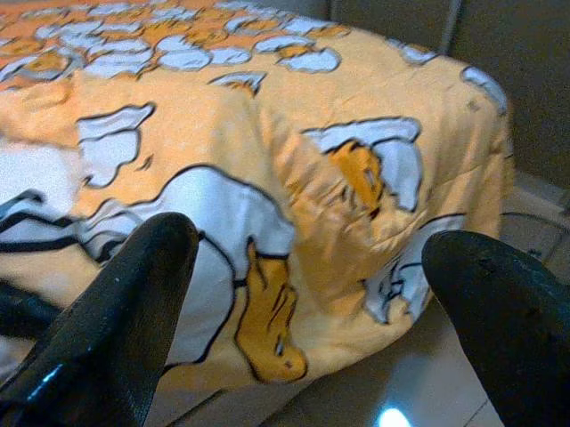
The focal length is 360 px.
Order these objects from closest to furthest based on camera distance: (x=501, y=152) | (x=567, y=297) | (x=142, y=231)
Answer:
1. (x=567, y=297)
2. (x=142, y=231)
3. (x=501, y=152)

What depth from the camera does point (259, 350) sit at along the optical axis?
1.166 feet

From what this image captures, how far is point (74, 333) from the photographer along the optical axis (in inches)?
2.24

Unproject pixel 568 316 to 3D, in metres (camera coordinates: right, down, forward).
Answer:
(0.048, 0.018, 0.060)

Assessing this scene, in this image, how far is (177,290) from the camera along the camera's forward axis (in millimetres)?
92

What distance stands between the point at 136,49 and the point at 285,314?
0.743 metres

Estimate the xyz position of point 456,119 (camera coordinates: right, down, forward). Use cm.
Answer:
(29.0, -15.4, 60.4)

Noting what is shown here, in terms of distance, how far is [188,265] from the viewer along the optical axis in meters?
0.100

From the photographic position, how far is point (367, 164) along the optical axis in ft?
1.678

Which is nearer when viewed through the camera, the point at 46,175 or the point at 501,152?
the point at 46,175

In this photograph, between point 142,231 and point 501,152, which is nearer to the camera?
point 142,231

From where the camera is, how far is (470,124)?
0.622 metres

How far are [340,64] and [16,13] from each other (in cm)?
108.0

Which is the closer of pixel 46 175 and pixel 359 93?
pixel 46 175

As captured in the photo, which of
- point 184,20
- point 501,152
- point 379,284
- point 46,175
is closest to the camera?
point 46,175

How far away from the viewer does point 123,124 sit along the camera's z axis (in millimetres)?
426

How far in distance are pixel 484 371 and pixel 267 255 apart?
266 millimetres

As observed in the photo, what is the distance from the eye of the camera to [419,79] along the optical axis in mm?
650

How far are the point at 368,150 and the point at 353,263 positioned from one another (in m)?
0.164

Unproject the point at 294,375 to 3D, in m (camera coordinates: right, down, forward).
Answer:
(0.011, 0.185, 0.404)

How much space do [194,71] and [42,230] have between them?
22.39 inches

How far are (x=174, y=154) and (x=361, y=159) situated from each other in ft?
0.879

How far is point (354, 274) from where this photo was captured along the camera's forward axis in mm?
514
